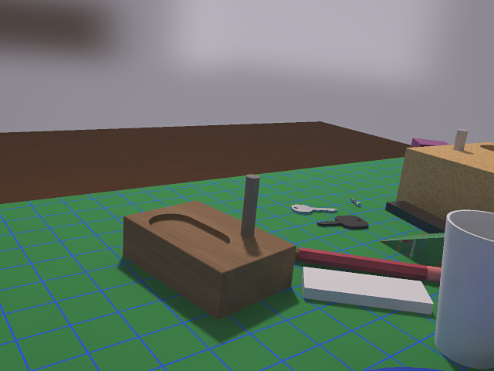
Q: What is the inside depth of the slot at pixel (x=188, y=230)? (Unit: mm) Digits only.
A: 4
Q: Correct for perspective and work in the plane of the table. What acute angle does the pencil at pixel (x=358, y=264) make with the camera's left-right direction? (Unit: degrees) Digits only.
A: 8
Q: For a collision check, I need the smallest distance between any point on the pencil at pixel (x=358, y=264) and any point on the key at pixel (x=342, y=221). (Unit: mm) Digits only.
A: 74
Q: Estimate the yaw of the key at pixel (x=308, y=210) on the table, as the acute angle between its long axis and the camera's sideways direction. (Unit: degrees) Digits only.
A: 9
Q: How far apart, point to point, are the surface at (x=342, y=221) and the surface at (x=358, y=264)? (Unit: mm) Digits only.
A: 98
